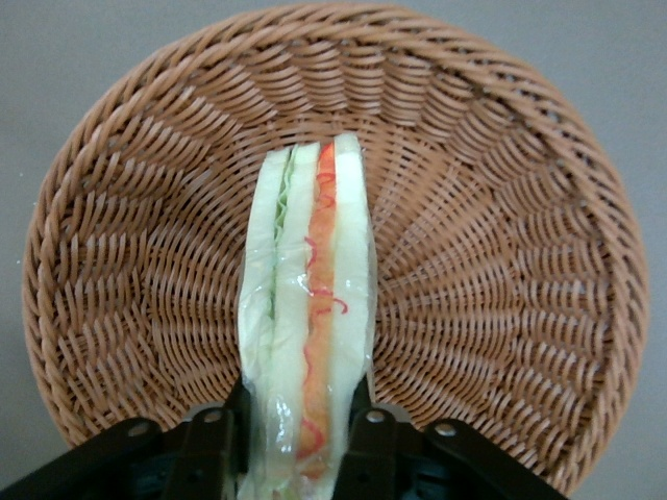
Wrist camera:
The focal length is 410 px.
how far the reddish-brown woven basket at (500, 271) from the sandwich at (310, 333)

5 in.

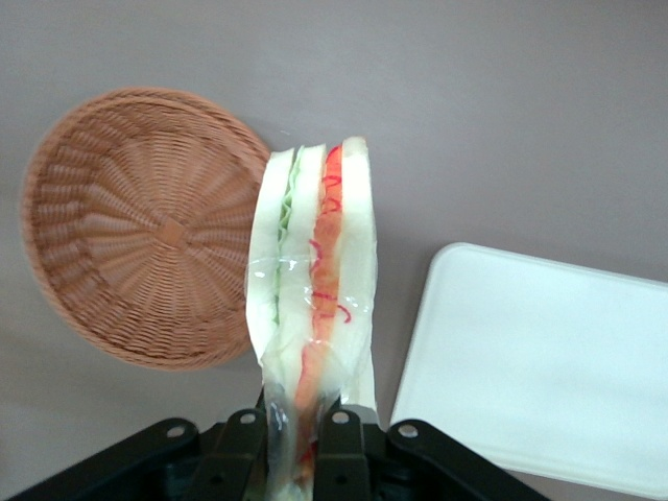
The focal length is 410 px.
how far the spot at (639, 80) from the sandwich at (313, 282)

18 in.

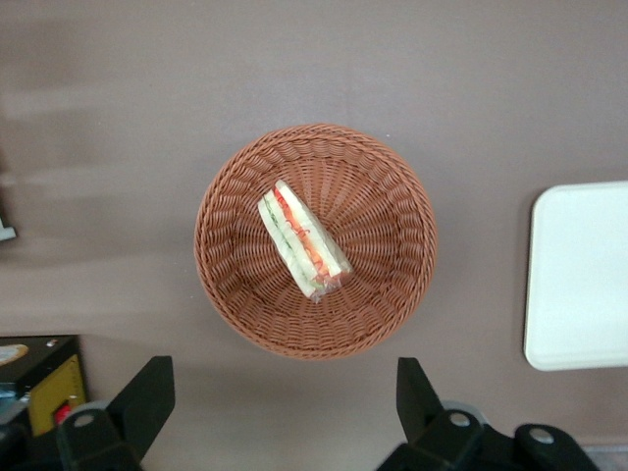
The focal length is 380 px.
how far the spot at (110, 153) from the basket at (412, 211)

15 in.

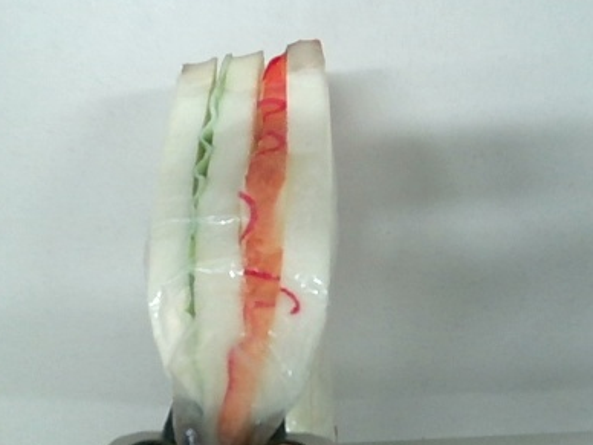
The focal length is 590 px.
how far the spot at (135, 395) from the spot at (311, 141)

8 in.

